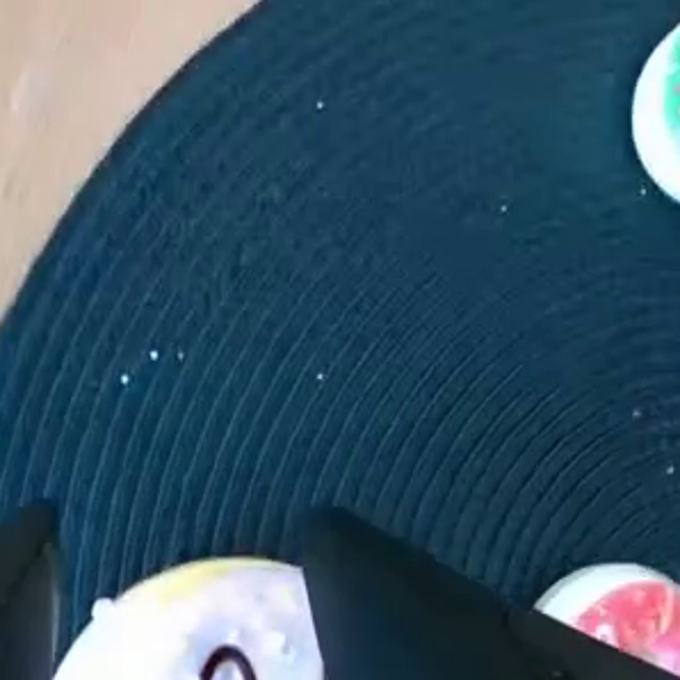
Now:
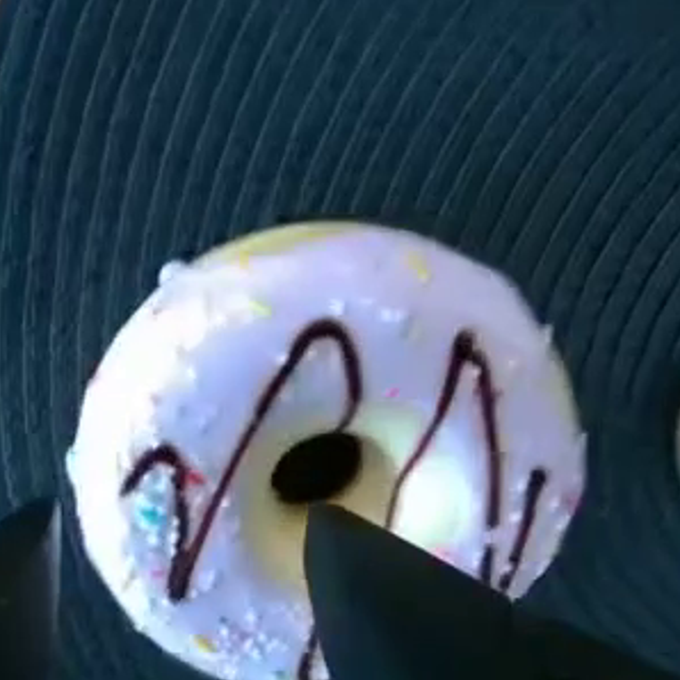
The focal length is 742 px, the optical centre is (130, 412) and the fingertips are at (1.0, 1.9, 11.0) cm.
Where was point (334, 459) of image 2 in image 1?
out of view
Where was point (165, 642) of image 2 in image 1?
out of view
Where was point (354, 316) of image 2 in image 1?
[247, 640]
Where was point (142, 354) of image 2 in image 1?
[86, 679]
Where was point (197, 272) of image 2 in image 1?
[121, 605]
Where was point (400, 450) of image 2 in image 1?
out of view
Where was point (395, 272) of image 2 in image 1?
[273, 603]
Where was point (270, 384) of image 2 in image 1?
out of view
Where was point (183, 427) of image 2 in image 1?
out of view
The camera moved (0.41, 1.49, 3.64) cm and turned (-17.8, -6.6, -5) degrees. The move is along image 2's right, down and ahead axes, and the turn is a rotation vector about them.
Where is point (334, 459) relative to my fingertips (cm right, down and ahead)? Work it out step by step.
In image 1: out of view, so can't triangulate
Depth by eye ≈ 11.7 cm
Right of the camera = (x - centre x) × depth / focal length = (334 - 130) × 11.7 / 742 = 3.2 cm
Down from the camera = (y - centre y) × depth / focal length = (459 - 412) × 11.7 / 742 = 0.7 cm
From the fingertips = (right, down, depth) - fingertips = (3.2, 0.7, 11.7) - (1.0, 1.9, 11.0) = (2.2, -1.2, 0.7) cm
Between the fingers? maybe
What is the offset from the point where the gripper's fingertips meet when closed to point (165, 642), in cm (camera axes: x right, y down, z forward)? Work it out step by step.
In image 1: out of view, so can't triangulate
Depth by eye ≈ 12.0 cm
Right of the camera = (x - centre x) × depth / focal length = (165 - 130) × 12.0 / 742 = 0.6 cm
Down from the camera = (y - centre y) × depth / focal length = (642 - 412) × 12.0 / 742 = 3.7 cm
From the fingertips = (right, down, depth) - fingertips = (0.6, 3.7, 12.0) - (1.0, 1.9, 11.0) = (-0.4, 1.8, 1.0) cm
Between the fingers? no
